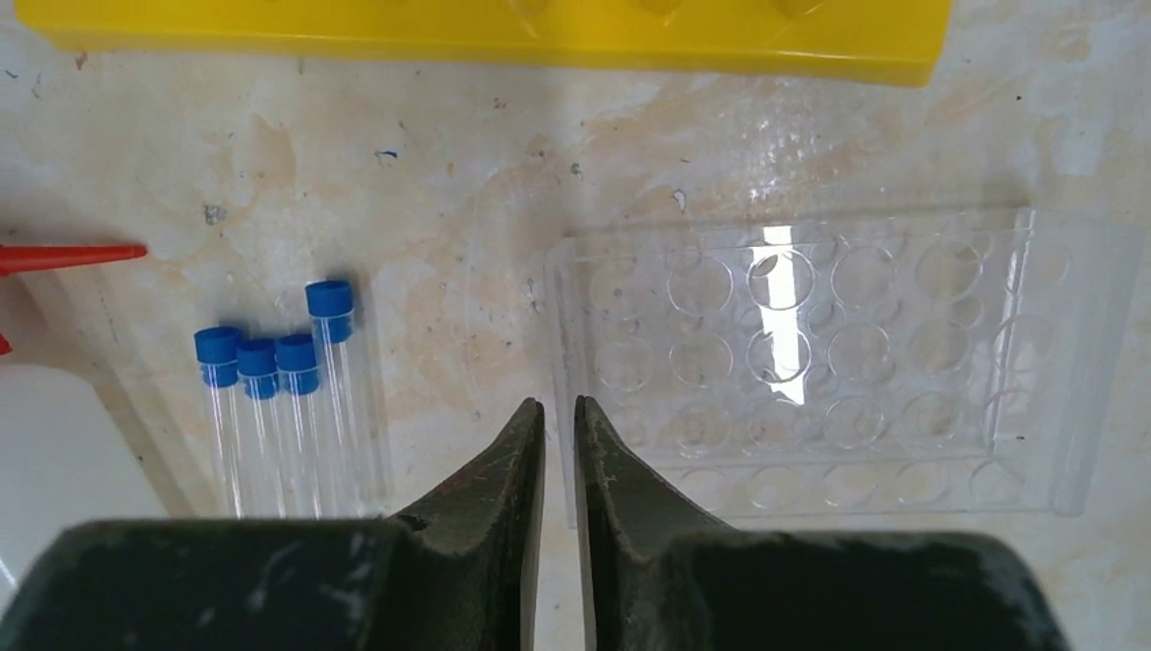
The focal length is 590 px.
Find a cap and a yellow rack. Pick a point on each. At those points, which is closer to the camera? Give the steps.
Cap: at (329, 292), depth ≈ 17.2 cm
Yellow rack: at (853, 40), depth ≈ 13.9 cm
Comparison: 13.9 < 17.2
Closer: yellow rack
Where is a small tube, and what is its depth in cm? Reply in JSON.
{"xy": [217, 339], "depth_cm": 17.9}
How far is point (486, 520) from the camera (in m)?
0.075
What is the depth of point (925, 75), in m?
0.146
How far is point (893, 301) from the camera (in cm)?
17.0
